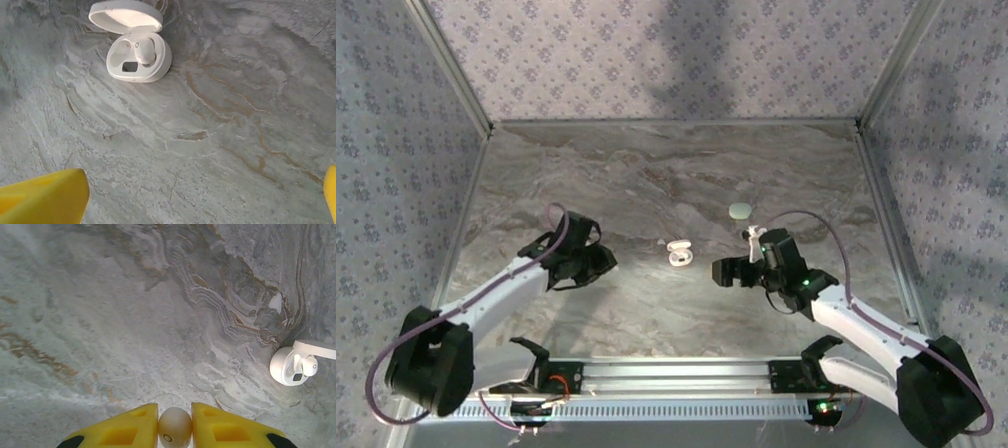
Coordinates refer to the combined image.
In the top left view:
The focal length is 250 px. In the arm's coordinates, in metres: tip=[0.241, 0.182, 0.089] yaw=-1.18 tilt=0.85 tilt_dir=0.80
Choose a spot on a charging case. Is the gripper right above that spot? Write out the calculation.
Charging case: pixel (137, 58)
Spot straight below the gripper: (254, 174)
Gap right in the picture ≈ -0.077 m
Gap up in the picture ≈ 0.084 m
Picture right, in the arm's axes = (cos(yaw), sin(yaw)) = (cos(-1.18), sin(-1.18)) = (0.381, -0.925)
Picture up, in the arm's axes = (-sin(yaw), cos(yaw)) = (0.925, 0.381)
Move = gap right * picture right + gap up * picture up = -0.077 * (0.381, -0.925) + 0.084 * (0.925, 0.381) = (0.048, 0.103) m
New position = tip + move = (0.241, 0.182) + (0.048, 0.103) = (0.289, 0.285) m
Distance to move = sqrt(0.048^2 + 0.103^2) = 0.114 m
Lined up (within 0.02 m)? 0.114 >= 0.02, so no
